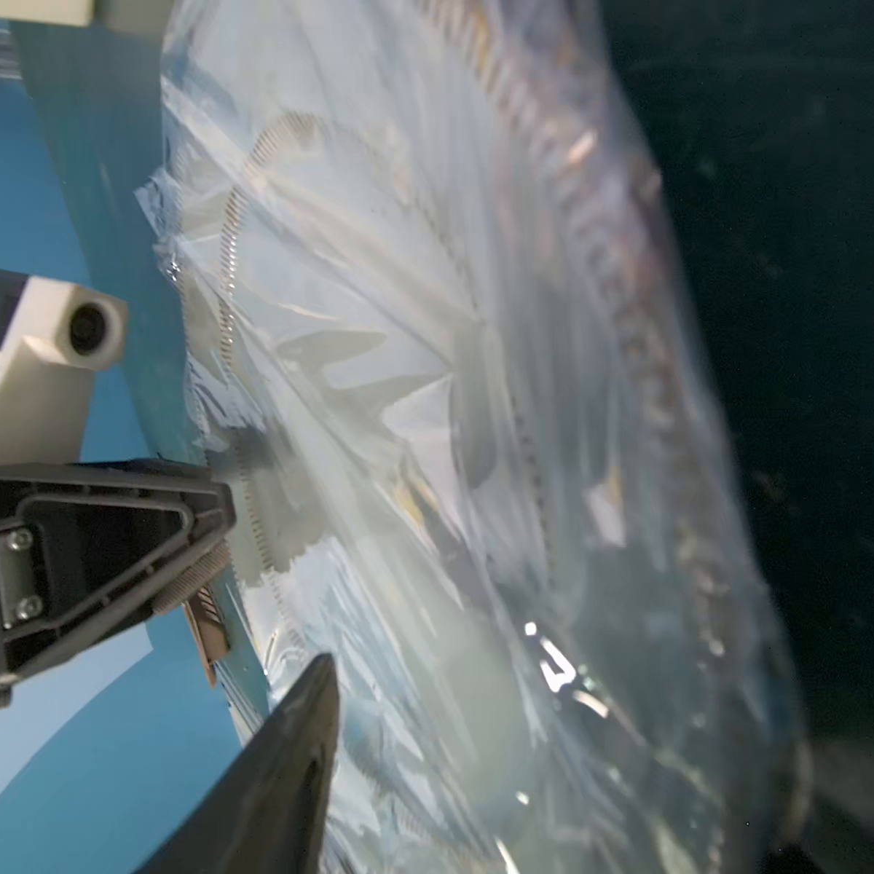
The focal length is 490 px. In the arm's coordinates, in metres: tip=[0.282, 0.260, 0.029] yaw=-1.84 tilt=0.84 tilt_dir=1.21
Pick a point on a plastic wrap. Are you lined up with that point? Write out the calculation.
Plastic wrap: pixel (320, 180)
Spot straight below the gripper: (545, 654)
Offset right in the picture ~ -0.055 m
Offset up in the picture ~ 0.087 m
Picture right, in the arm's axes = (cos(yaw), sin(yaw)) = (cos(-1.84), sin(-1.84)) = (-0.266, -0.964)
Picture up, in the arm's axes = (-sin(yaw), cos(yaw)) = (0.964, -0.266)
Move = offset right * picture right + offset up * picture up = -0.055 * (-0.266, -0.964) + 0.087 * (0.964, -0.266) = (0.098, 0.030) m
Goal = tip + move = (0.282, 0.260) + (0.098, 0.030) = (0.380, 0.290) m
Length of the move = sqrt(0.098**2 + 0.030**2) = 0.102 m
Lined up (within 0.02 m)? 0.102 >= 0.02, so no
